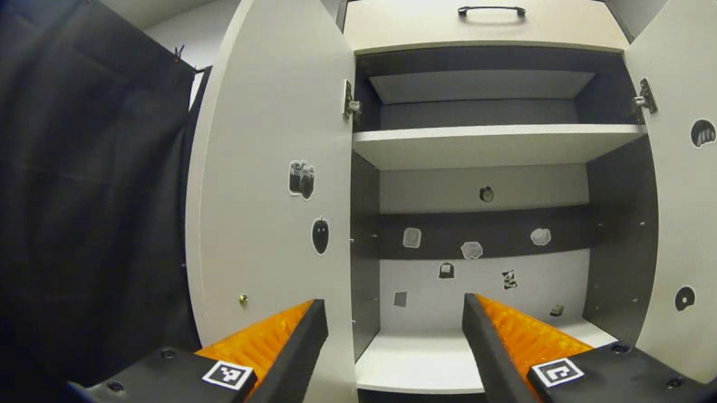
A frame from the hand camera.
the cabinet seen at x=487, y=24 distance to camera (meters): 0.346
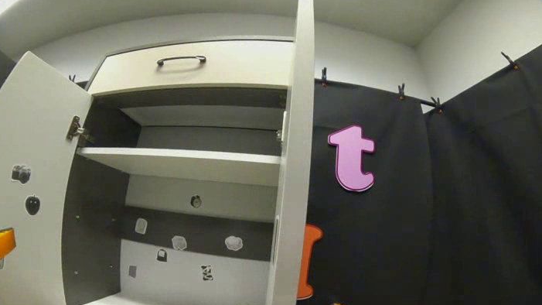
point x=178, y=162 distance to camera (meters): 0.430
